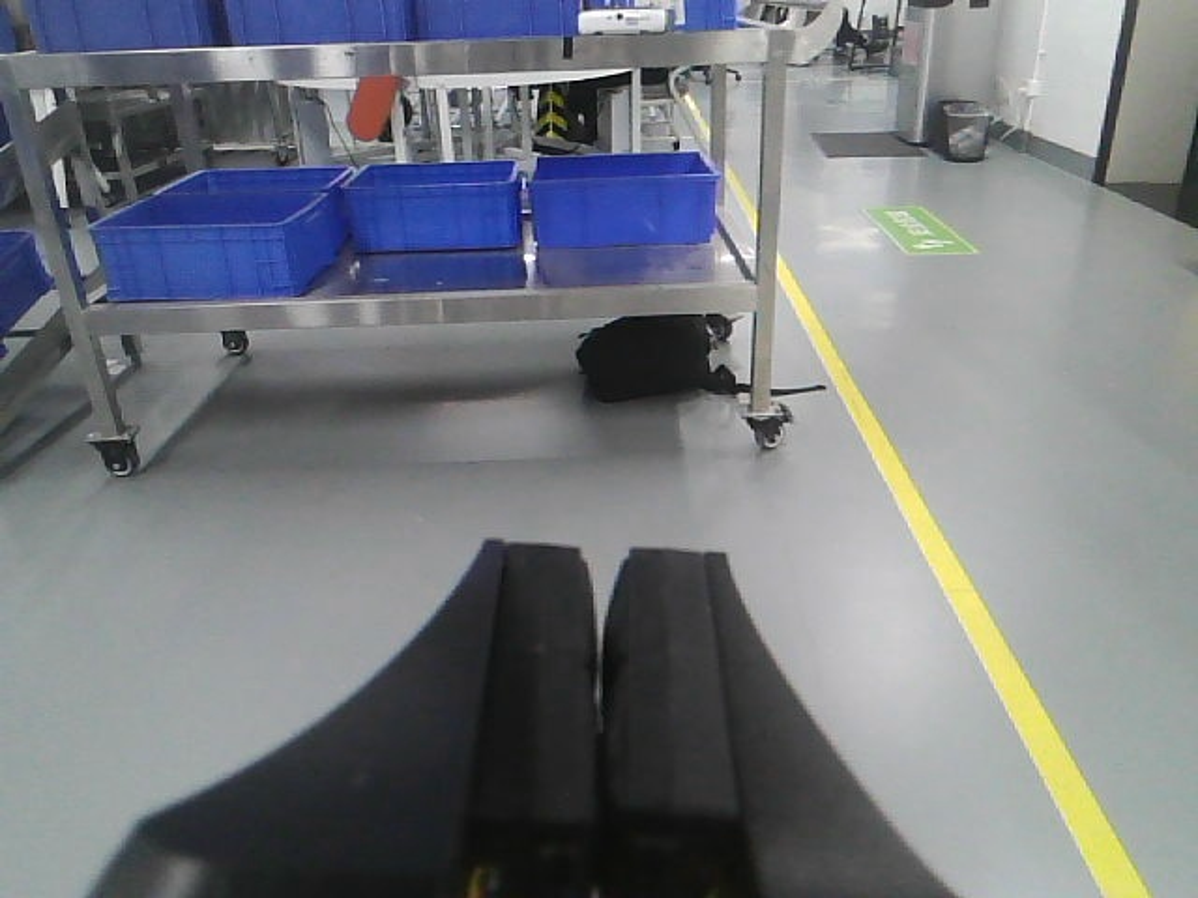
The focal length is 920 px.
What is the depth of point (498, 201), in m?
2.162
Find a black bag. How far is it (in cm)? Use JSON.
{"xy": [646, 354], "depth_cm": 223.2}
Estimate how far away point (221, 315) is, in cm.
186.9
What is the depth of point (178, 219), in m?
2.162
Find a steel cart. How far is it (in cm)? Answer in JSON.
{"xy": [431, 309], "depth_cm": 186.9}
